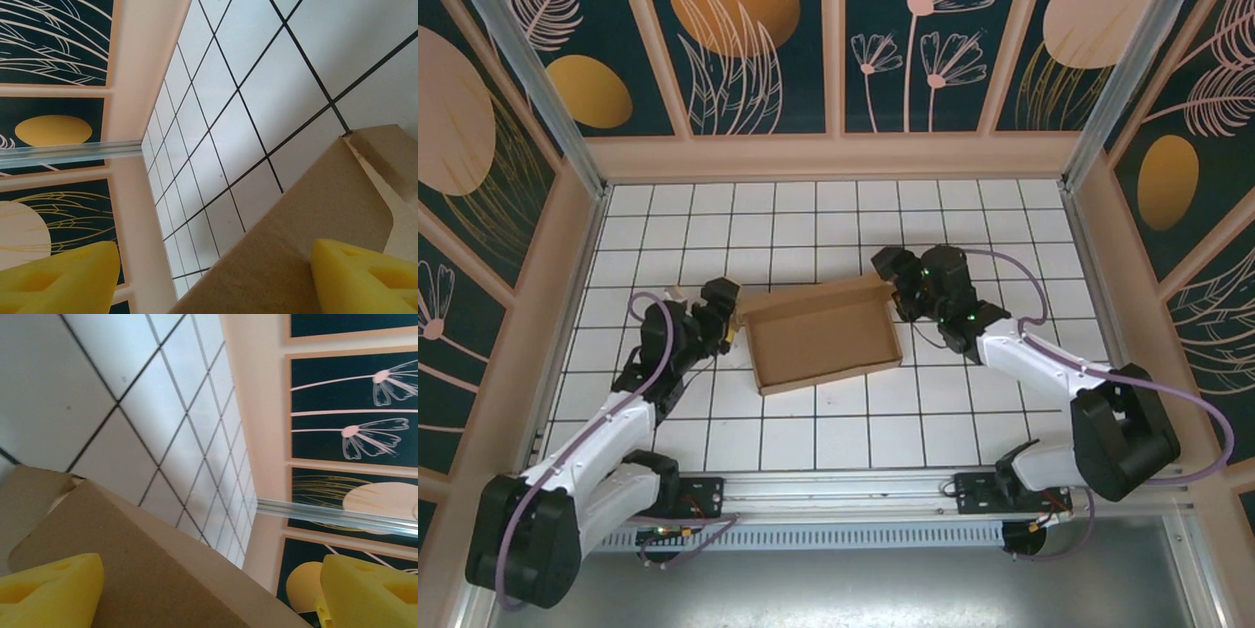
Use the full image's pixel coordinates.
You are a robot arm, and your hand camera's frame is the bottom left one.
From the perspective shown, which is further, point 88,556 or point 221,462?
point 221,462

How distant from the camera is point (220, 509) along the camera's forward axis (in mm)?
555

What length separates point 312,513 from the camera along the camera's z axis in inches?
35.99

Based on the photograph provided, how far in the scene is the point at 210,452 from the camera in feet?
1.54

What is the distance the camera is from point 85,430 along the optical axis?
0.704 feet

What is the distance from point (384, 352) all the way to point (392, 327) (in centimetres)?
4.3

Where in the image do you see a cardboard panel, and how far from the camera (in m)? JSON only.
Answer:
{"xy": [144, 563], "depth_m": 0.104}

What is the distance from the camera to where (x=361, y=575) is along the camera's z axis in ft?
0.24

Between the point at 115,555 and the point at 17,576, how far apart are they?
40mm

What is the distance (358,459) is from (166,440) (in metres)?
0.56

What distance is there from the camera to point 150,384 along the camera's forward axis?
289 mm

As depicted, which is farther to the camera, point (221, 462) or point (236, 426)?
point (236, 426)

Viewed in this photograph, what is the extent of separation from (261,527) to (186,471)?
637 mm

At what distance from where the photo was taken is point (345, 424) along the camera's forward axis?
59.5 centimetres

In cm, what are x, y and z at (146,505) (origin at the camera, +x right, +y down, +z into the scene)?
(-7.2, 4.0, 30.6)

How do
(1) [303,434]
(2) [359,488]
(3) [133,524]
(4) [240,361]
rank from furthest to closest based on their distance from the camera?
(2) [359,488], (1) [303,434], (4) [240,361], (3) [133,524]

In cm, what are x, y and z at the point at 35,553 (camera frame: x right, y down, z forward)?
(-8.6, 4.0, 12.8)

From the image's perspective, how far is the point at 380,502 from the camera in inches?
30.85
